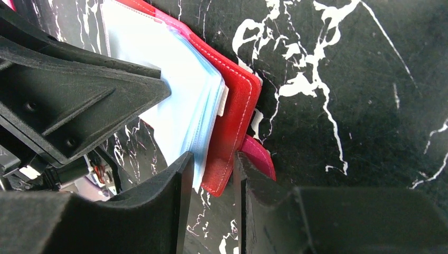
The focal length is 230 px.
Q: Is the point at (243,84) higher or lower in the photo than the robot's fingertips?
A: higher
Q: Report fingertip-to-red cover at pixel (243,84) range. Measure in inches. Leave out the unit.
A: 2.1
